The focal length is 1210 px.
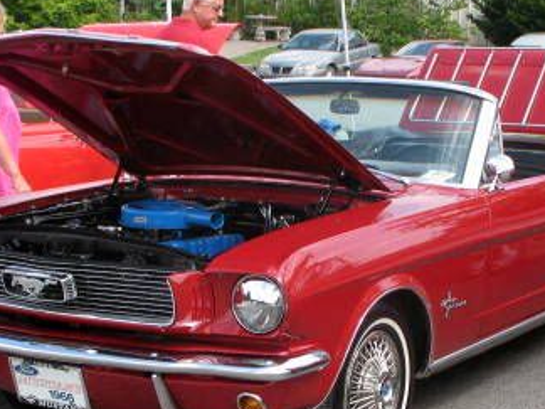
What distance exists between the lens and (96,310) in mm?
4287

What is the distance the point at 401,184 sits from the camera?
5.14 m

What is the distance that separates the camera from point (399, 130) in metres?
5.60

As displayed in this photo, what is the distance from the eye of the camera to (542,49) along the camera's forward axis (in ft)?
25.7

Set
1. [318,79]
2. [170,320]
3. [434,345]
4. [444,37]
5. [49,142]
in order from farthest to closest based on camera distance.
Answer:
[444,37], [49,142], [318,79], [434,345], [170,320]

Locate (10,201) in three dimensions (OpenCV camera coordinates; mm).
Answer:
(-1165, -15, 5366)

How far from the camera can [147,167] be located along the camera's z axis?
5723 mm

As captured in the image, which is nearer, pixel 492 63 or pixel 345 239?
pixel 345 239

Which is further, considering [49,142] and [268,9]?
[268,9]

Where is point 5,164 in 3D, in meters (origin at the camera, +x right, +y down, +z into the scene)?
(-1.32, -0.20, 5.96)

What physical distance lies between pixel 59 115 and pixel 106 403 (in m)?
1.68

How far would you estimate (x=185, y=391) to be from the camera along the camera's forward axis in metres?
4.08

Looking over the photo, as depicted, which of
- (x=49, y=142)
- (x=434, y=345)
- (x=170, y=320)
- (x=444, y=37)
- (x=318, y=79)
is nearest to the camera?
(x=170, y=320)

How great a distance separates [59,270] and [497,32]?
3618 centimetres

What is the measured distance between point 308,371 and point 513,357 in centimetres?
259

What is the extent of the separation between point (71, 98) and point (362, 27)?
32.5 metres

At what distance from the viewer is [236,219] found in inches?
205

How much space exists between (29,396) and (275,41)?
3709 cm

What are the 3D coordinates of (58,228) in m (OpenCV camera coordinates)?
(-0.84, 0.09, 4.72)

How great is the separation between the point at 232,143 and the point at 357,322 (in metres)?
1.25

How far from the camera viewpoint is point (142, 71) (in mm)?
4750

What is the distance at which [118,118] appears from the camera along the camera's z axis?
5389 millimetres
